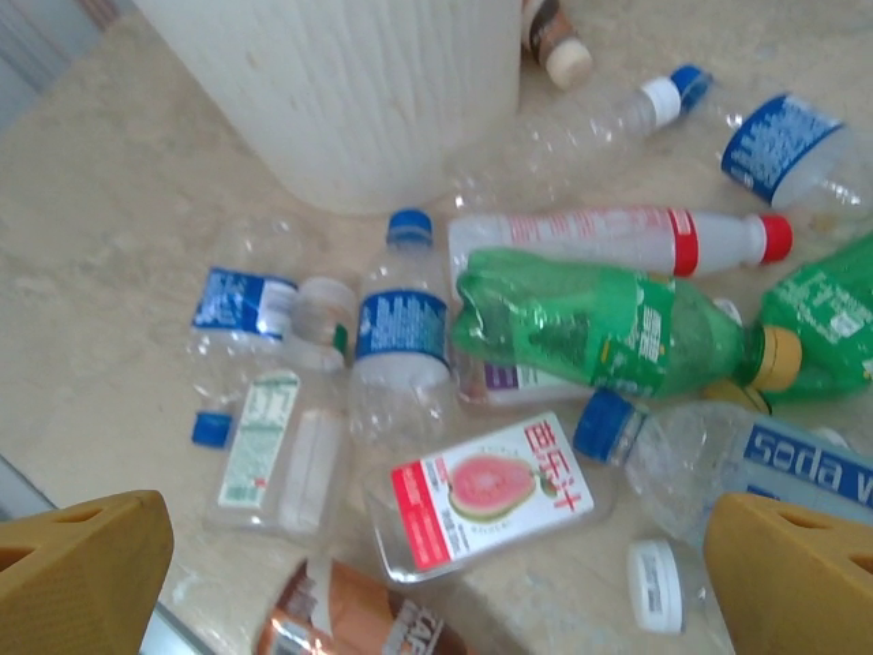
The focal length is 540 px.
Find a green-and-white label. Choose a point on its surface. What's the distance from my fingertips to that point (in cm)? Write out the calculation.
Where the fingertips would meet: at (437, 518), depth ~ 9.4 cm
Green-and-white label: at (274, 392), depth ~ 29.9 cm
Forward = object depth - fingertip depth = 29.9 - 9.4 = 20.5 cm
Right of the fingertips ~ -8.9 cm
Down from the fingertips ~ 0.4 cm
Total distance = sqrt(forward**2 + right**2 + down**2) = sqrt(20.5**2 + (-8.9)**2 + 0.4**2) = 22.4 cm
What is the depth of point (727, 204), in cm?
36.2
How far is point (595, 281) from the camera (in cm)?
25.3
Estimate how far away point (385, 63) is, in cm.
28.3
